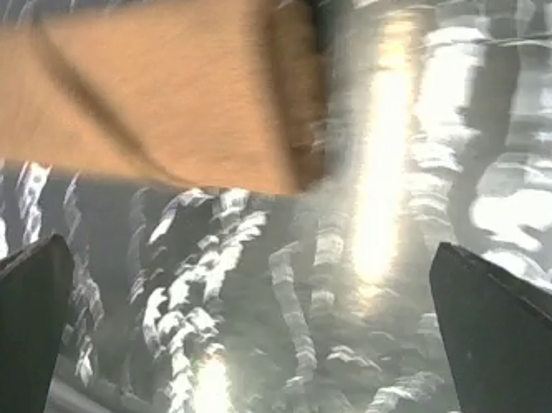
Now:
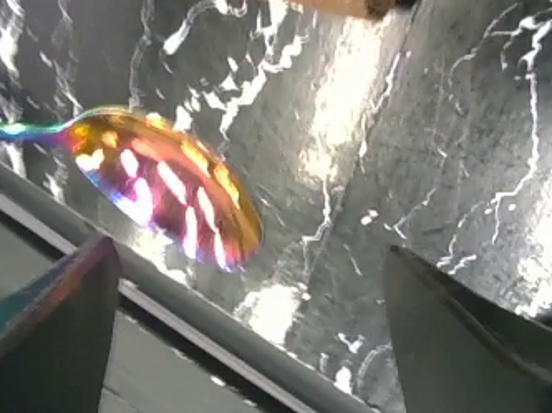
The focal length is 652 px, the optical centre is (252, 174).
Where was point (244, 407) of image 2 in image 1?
out of view
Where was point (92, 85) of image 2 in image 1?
[106, 270]
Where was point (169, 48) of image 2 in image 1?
[162, 232]
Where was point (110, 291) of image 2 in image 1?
on the gripper
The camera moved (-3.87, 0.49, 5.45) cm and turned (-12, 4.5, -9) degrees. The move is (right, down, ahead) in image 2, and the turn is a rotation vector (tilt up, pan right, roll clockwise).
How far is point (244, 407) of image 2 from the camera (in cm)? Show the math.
Match in image 1: out of view, so can't triangulate
Estimated depth ≈ 34.6 cm
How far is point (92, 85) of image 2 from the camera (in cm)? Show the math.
Match in image 1: (106, 270)
Lens distortion: small
With the camera's turn undone = (106, 270) rotated by (12, -4.5, 9) degrees = (49, 105)
Shift in x = 49 − 92 = -43 px
Pixels from centre = 49 − 252 = -203 px
Depth = (focal length × move right − pixels from centre × move ahead) ÷ shift = (652 × (-3.87) − (-203) × 5.45) ÷ (-43) = (-2523.24 − (-1106.35)) ÷ (-43) = -1416.89 ÷ (-43) = 33.0 cm
